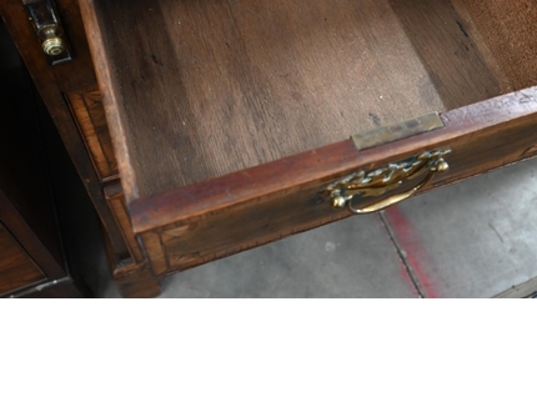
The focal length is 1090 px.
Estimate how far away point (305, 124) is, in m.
0.938
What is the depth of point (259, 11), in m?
1.001
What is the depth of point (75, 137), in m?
1.022
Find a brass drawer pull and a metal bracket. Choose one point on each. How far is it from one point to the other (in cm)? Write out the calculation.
Brass drawer pull: at (385, 182), depth ≈ 86.1 cm
Metal bracket: at (397, 131), depth ≈ 82.5 cm
Difference in the image plane ≈ 4.3 cm
Depth difference = 86.1 − 82.5 = 3.6 cm
Distance = √(difference in the image plane² + depth difference²) = √(4.3² + 3.6²) = 5.6 cm
